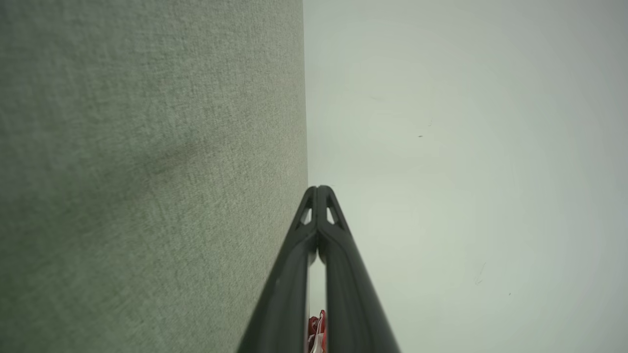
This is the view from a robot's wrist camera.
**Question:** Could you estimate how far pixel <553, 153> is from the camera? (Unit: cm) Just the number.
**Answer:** 40.9

